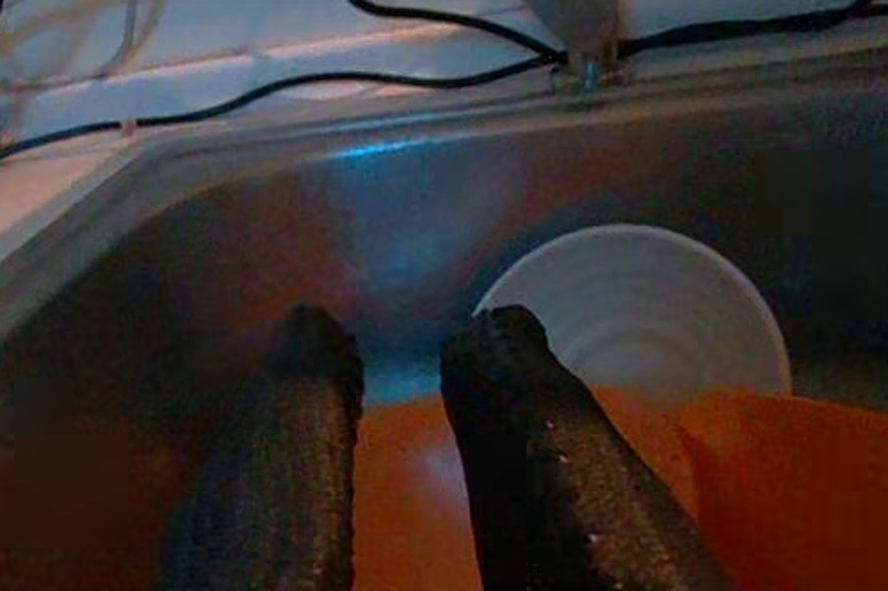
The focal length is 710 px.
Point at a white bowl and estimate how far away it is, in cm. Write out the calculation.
Location: (646, 314)
Endpoints: (513, 266), (788, 363)
Apparent span = sqrt((788 - 513)**2 + (363 - 266)**2) = 292 px
True span ~ 13.8 cm
Depth = focal length * true span / apparent span = 710 * 13.8 / 292 = 33.6 cm
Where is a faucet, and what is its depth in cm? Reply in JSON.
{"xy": [575, 6], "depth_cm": 35.8}
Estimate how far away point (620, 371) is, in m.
0.369
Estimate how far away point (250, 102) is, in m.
0.481
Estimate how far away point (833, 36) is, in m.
0.394
